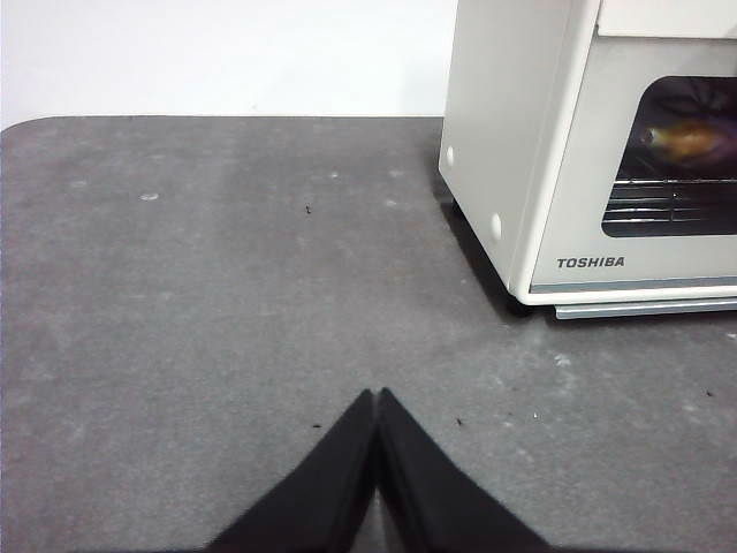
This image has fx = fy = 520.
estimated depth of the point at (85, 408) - 27.2 centimeters.
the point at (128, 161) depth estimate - 55.5 centimeters.
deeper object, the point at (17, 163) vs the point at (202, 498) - The point at (17, 163).
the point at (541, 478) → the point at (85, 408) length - 23.1 centimeters.
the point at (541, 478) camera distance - 24.7 centimeters.
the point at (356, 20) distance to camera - 65.7 centimeters.
